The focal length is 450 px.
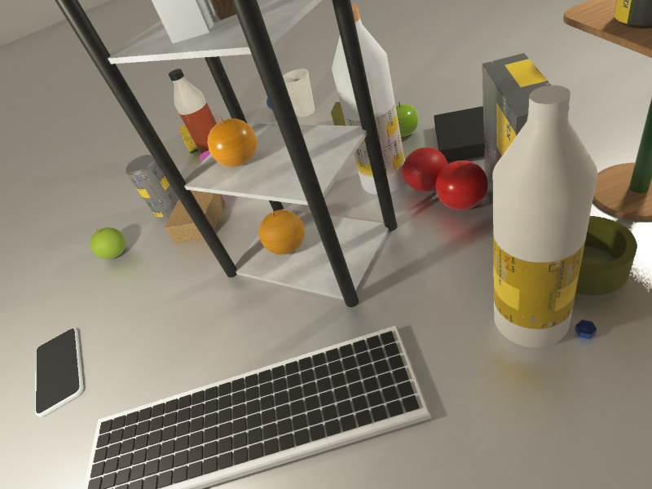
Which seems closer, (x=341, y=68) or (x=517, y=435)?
(x=517, y=435)

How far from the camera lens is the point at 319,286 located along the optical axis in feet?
2.29

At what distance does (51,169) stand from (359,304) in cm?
109.9

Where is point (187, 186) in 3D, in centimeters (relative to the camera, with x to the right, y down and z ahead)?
(-19.8, -8.4, 64.4)

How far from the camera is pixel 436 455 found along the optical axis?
0.49 metres

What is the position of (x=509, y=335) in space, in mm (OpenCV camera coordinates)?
(227, 112, 553)

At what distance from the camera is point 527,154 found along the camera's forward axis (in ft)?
1.27

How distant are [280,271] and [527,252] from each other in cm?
41.1

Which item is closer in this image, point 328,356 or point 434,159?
point 328,356

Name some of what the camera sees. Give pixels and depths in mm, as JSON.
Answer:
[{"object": "bottle", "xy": [192, 110], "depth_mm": 1003}, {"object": "box", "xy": [183, 223], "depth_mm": 852}, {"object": "can", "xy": [152, 185], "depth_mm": 906}, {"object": "keyboard", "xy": [261, 418], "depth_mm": 558}]

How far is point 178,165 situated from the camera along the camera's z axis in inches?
43.84

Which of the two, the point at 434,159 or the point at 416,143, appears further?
the point at 416,143

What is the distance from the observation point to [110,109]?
5.012ft

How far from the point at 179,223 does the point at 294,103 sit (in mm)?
439

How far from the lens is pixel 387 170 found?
792 mm

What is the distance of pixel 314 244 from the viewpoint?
0.77 meters

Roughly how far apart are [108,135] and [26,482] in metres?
1.04

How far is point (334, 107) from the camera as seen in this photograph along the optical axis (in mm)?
1019
